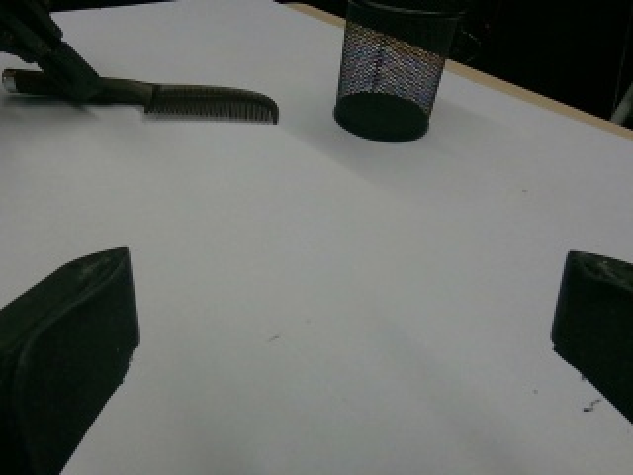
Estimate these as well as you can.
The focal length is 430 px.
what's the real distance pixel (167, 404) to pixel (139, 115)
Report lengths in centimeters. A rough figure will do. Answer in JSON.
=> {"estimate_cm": 25}
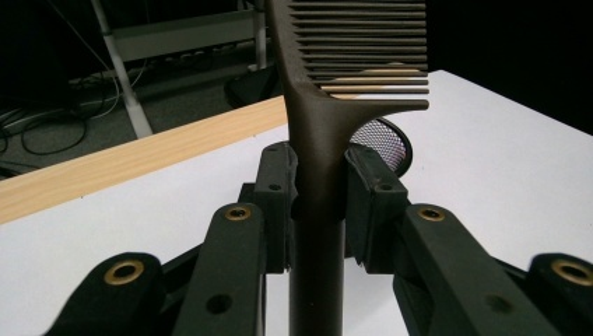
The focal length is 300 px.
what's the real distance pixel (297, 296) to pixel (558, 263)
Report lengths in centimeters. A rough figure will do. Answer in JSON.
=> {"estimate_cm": 8}
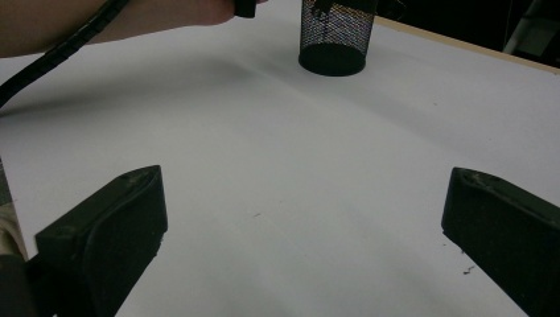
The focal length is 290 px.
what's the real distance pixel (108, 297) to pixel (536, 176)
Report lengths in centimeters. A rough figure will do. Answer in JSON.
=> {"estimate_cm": 28}
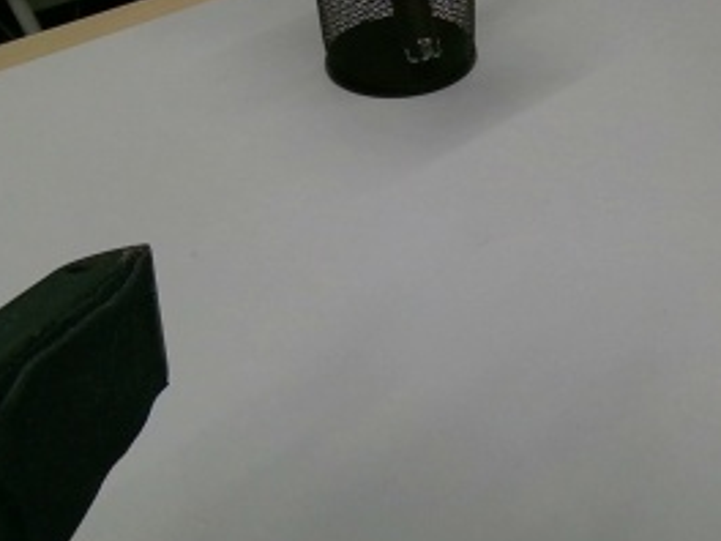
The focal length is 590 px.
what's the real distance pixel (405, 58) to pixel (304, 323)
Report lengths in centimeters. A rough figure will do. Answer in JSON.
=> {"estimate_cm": 15}
